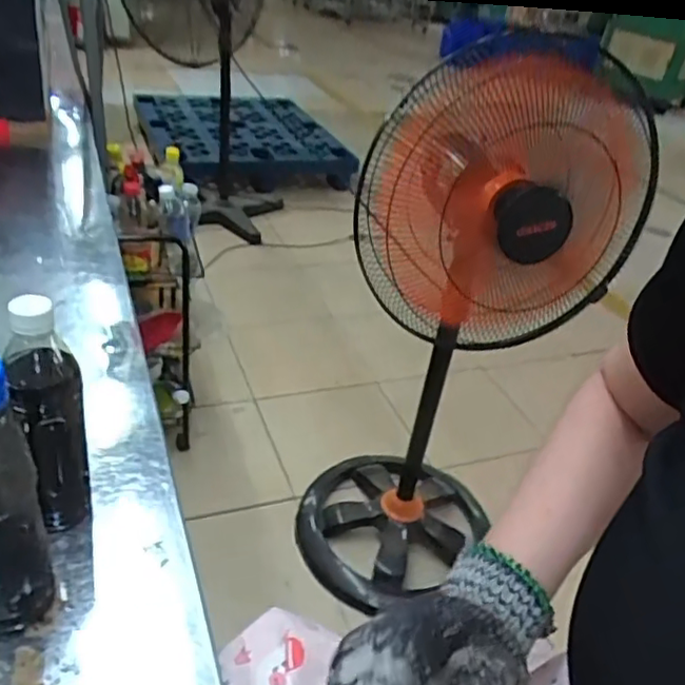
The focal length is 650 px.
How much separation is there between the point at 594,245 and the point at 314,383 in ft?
3.56

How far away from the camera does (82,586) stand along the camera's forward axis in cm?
52.0

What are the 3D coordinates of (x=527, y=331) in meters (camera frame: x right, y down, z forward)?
(0.306, -0.018, 1.076)

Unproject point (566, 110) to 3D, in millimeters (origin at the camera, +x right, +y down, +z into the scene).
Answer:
(318, -329, 923)

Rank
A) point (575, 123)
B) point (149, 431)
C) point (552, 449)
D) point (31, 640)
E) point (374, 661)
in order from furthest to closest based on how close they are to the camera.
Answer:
point (575, 123)
point (149, 431)
point (31, 640)
point (552, 449)
point (374, 661)

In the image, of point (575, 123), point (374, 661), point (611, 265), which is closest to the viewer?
point (374, 661)

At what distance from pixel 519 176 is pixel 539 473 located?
642 mm

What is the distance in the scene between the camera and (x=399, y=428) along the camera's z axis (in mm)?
1960

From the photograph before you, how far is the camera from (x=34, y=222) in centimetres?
119.1

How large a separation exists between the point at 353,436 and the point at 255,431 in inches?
11.64

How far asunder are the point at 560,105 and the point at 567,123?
2.8cm

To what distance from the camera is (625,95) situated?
970 mm

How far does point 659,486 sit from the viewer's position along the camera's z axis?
0.26 metres

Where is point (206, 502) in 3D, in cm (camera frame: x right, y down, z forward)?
(-37.7, 44.1, 179.6)

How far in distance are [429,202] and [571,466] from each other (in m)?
0.67

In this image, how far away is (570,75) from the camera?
926 millimetres

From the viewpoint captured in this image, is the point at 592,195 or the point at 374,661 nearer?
the point at 374,661

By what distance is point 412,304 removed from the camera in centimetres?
106.4

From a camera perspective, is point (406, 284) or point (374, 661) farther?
point (406, 284)

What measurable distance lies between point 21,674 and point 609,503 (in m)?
0.41

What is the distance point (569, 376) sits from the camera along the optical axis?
1.98m

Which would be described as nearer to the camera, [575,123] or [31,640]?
[31,640]

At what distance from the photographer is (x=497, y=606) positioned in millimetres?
337
